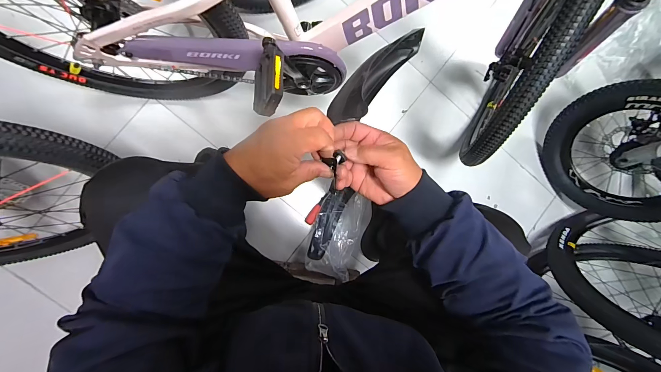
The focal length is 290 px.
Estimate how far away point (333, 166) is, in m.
0.357
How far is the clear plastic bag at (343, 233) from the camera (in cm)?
88.5
